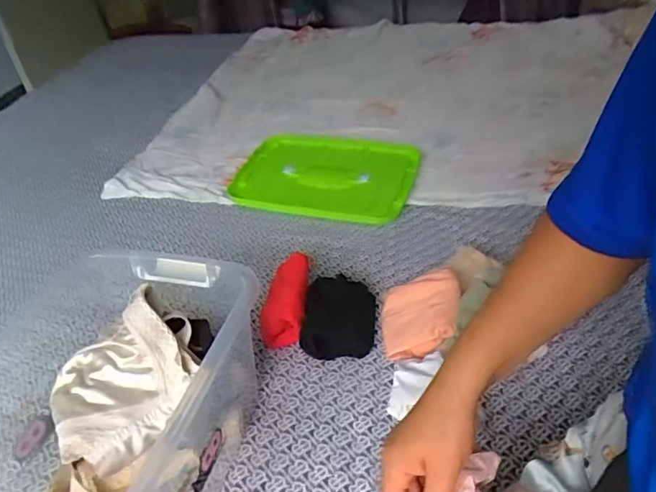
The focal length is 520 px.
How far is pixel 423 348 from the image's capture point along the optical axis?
25.38 inches

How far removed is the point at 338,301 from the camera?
68.6 cm

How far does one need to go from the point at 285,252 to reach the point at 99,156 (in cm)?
56.2

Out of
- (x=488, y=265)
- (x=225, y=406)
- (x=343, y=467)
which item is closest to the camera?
(x=343, y=467)

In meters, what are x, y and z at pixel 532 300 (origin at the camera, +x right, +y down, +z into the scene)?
(0.161, 0.043, 0.406)

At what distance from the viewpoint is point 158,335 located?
0.529 metres

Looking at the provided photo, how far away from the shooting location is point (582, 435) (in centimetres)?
42.2

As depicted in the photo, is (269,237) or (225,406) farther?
(269,237)

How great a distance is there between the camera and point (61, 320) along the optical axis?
0.747 metres

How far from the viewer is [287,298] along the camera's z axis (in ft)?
2.193

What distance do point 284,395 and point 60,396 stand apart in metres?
0.241

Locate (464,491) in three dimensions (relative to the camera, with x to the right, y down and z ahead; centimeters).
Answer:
(10.5, 18.8, 39.6)

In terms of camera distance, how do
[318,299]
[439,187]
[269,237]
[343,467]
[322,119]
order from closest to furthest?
1. [343,467]
2. [318,299]
3. [269,237]
4. [439,187]
5. [322,119]

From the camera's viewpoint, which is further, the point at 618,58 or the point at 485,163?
the point at 618,58

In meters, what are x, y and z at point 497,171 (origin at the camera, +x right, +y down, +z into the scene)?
(0.328, -0.144, 0.999)

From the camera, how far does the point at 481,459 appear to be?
1.362ft

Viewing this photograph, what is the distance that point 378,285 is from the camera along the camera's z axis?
77.0cm

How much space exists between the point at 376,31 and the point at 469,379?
5.209ft

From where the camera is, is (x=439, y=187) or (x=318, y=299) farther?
(x=439, y=187)

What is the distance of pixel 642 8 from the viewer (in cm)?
146.5

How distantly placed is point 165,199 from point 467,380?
2.517 ft

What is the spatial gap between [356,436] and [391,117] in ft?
2.754

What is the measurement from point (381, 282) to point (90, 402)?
42.4cm
